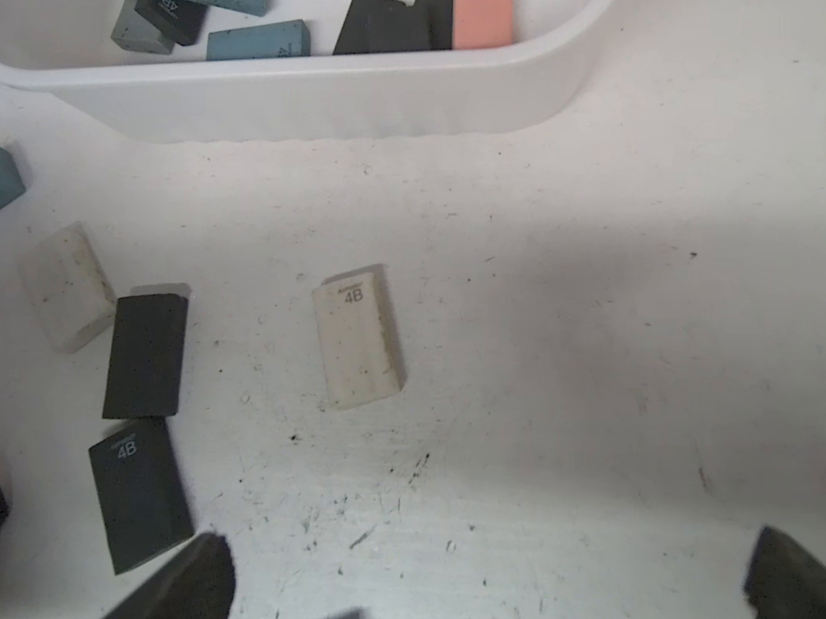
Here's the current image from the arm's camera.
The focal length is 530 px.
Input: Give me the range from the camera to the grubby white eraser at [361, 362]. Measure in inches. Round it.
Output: Roughly 8 in.
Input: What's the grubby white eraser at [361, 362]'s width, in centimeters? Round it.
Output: Around 3 cm across.
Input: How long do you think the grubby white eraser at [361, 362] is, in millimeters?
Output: 46 mm end to end.
